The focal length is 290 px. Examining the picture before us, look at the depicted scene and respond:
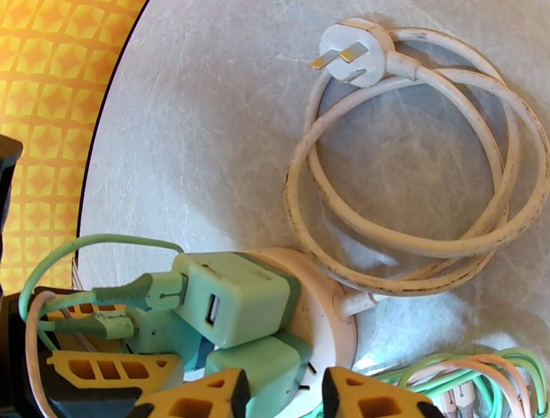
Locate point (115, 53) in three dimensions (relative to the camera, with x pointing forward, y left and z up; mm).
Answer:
(372, 299, 305)

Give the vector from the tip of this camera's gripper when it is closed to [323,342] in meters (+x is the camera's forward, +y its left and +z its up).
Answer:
(0.035, -0.016, -0.005)

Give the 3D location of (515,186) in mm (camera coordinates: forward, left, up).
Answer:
(95, -103, 17)

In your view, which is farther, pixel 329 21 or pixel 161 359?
pixel 329 21

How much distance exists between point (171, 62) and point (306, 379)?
0.988ft

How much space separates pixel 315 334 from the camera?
0.126 metres

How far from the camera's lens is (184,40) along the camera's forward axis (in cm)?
23.5

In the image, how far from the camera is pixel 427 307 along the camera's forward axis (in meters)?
0.122

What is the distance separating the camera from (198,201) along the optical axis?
0.711 feet

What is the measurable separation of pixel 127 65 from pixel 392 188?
1.327 ft

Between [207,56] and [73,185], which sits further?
[73,185]

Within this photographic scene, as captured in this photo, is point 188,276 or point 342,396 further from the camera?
point 188,276

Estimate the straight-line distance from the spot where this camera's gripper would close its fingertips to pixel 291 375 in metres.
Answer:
0.029

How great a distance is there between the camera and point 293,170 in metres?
0.148

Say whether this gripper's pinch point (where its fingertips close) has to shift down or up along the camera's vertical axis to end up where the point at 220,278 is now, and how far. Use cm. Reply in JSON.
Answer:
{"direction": "up", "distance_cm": 3.0}

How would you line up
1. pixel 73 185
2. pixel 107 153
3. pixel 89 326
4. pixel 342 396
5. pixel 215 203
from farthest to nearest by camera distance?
1. pixel 73 185
2. pixel 107 153
3. pixel 215 203
4. pixel 89 326
5. pixel 342 396

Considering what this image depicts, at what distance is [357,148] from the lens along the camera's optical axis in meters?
0.141

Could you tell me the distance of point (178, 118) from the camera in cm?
23.5

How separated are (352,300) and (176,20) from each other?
13.22 inches

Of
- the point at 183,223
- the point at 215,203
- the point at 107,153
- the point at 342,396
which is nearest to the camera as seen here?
the point at 342,396

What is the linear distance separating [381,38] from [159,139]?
0.222 meters

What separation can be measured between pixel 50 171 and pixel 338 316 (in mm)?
532

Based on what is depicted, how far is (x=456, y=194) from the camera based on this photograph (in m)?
0.113

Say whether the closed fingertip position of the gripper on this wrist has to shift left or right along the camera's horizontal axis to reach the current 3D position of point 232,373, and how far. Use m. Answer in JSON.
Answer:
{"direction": "left", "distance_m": 0.018}

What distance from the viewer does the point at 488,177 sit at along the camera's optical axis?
10.3cm

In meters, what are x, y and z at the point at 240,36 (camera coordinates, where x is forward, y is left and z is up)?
(0.188, 0.033, 0.148)

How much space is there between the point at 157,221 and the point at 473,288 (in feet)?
0.835
